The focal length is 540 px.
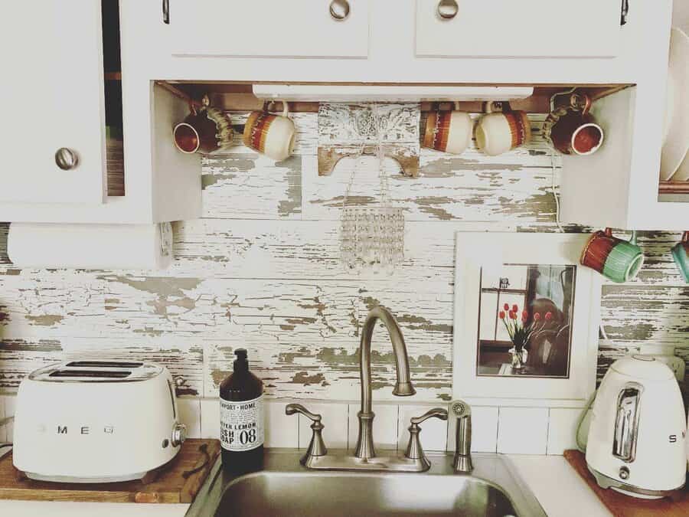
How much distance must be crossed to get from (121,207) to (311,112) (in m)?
0.51

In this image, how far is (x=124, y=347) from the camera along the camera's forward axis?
1.36m

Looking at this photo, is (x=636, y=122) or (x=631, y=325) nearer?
(x=636, y=122)

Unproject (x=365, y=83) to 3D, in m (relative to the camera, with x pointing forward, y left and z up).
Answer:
(0.96, -0.04, 0.31)

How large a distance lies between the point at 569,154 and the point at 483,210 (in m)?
0.25

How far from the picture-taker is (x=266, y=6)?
2.95ft

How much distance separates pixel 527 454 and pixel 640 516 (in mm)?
312

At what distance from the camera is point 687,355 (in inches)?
51.4

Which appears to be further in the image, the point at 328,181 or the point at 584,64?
the point at 328,181

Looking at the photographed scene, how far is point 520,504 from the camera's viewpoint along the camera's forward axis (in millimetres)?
1121

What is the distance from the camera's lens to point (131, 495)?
1.10 meters

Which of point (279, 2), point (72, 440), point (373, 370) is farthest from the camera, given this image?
point (373, 370)

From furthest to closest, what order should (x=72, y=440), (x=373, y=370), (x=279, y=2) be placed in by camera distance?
(x=373, y=370) > (x=72, y=440) > (x=279, y=2)

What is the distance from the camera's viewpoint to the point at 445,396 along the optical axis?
135 centimetres

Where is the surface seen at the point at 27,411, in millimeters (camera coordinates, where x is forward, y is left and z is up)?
(1133, 670, -324)

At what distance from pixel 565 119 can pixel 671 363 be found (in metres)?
0.66

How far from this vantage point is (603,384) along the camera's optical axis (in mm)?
1180

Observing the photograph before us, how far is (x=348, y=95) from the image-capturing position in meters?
1.04

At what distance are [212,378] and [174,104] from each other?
26.4 inches

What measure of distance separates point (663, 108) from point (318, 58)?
24.1 inches

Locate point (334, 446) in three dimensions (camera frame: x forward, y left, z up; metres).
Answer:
(1.34, 0.02, -0.47)

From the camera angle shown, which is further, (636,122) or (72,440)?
(72,440)

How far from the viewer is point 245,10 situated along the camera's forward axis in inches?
35.5
